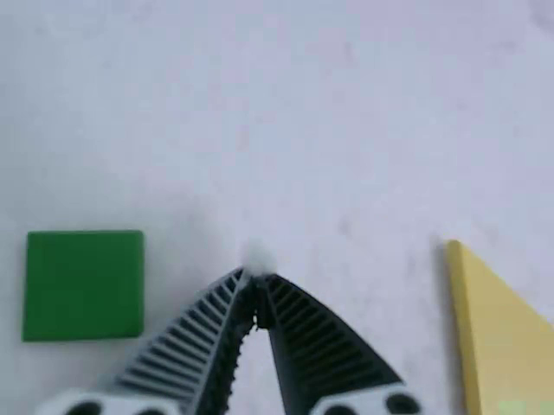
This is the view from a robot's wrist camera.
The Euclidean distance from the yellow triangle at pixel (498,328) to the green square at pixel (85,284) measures 146 millimeters.
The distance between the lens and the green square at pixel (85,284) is 128 millimeters.
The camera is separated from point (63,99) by 150 millimeters.
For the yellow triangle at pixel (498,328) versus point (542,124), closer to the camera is the yellow triangle at pixel (498,328).
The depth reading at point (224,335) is 96 millimeters.
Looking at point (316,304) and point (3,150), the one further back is point (3,150).
